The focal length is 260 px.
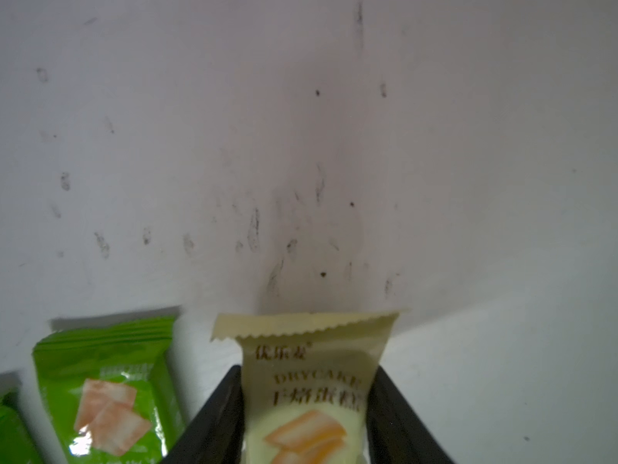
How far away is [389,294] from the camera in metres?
0.103

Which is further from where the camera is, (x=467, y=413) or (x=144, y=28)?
(x=467, y=413)

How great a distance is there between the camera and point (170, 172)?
0.304ft

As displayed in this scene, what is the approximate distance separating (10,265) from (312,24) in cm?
14.0

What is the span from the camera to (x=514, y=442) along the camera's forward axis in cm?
11.8

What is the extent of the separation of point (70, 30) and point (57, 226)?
6.3 centimetres

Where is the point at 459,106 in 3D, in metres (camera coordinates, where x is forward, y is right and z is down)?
(0.091, 0.052, -0.041)

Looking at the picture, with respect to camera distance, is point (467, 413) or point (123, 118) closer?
point (123, 118)

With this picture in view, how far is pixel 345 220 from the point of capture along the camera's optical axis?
0.098m

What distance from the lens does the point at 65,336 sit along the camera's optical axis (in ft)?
0.328

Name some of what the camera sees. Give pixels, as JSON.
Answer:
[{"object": "pale yellow packet", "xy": [304, 334]}]

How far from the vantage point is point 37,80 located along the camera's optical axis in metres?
0.086

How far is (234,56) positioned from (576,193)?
0.131 metres

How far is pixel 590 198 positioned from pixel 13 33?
20.9cm

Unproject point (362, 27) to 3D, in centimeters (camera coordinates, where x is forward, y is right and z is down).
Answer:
(8.6, 1.7, -6.3)

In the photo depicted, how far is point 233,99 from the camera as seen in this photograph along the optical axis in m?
0.089

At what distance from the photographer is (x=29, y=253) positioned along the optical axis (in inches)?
3.81
